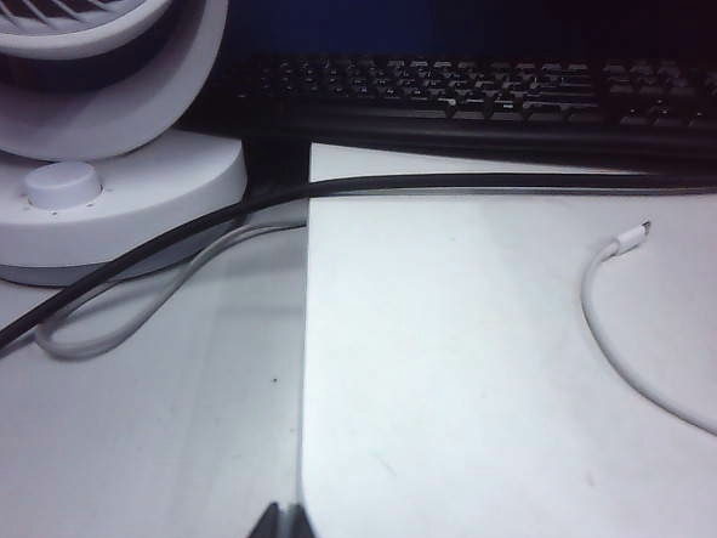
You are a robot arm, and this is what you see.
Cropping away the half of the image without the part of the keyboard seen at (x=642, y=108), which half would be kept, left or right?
right
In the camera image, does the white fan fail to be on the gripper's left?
no
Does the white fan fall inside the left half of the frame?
yes
